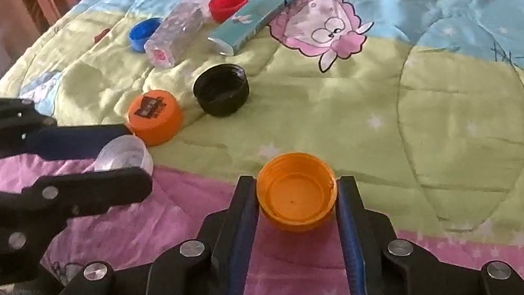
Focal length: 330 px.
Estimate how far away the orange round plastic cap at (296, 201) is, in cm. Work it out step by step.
Physical size ≈ 3.0 cm
Opposite edges: (296, 152), (296, 231)
Size in pixels = 231 − 152 = 79 px
Depth = focal length × physical size / size in pixels = 330 × 3.0 / 79 = 12.5 cm
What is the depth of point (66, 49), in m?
0.240
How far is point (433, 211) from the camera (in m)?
0.128
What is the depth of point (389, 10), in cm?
22.9
